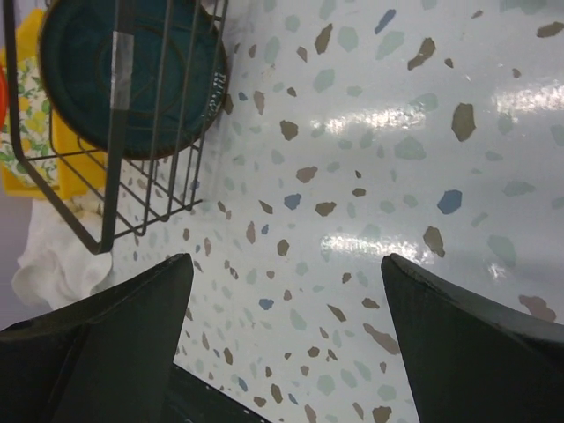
> The white cloth located at [53, 256] is how far from the camera?
62.8 centimetres
> Work out how far the point at [322, 359] is from the camera's viewpoint.
28.5 centimetres
> Please tell me whether the point at [377, 111] or the point at [174, 36] is farther from the camera.
the point at [174, 36]
> Check whether the distance from the camera to the dark plate located at [80, 66] is below 50 centimetres. Return a boolean.
true
> what is distance between the white cloth located at [53, 256] and the dark plate located at [80, 66]
50.9 centimetres
> Between the point at [359, 89] and the point at [227, 26], how much farther out is the latter?
7.3 centimetres
> Give the depth of the point at [352, 92] relative to the camera.
23.4 centimetres
> I want to know how far the point at [34, 219] is from the camera.
63.6 centimetres
